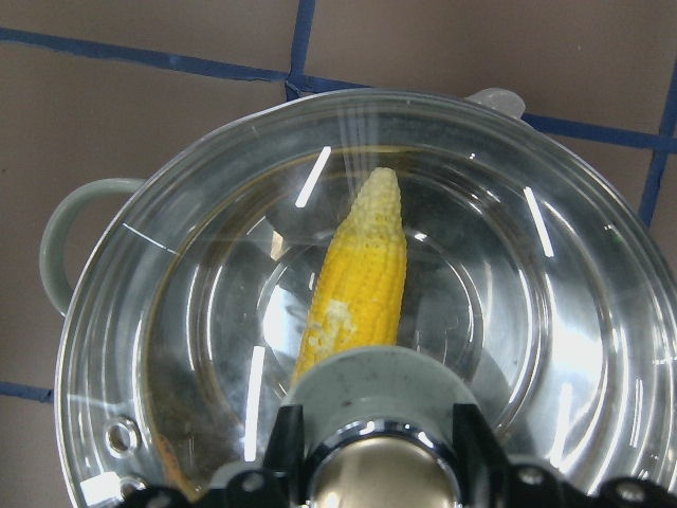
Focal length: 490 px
Measured from the camera, the closer of point [632, 459] and point [512, 84] is point [632, 459].
Measured from the camera, the closer of point [476, 265] and point [43, 211] is point [476, 265].
The vector from point [43, 211] to point [512, 84] has a length of 12.5 inches.
The estimated distance from point [632, 459] to point [476, 265] is 4.6 inches.
Measured point to point, point [623, 169] and point [463, 290] are 5.4 inches apart.
